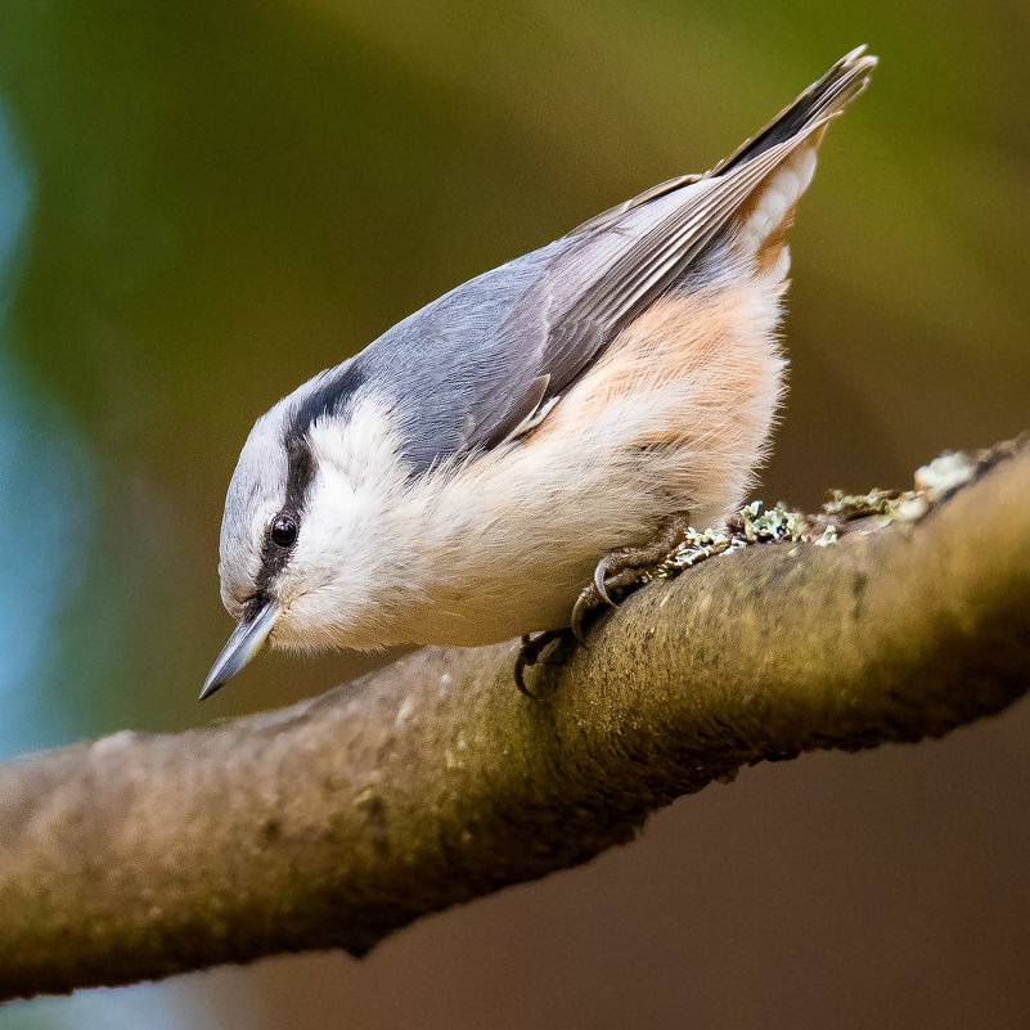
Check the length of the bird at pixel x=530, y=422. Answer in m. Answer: 0.130m
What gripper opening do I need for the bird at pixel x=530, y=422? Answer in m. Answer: 0.046m
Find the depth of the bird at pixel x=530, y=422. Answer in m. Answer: 0.226m
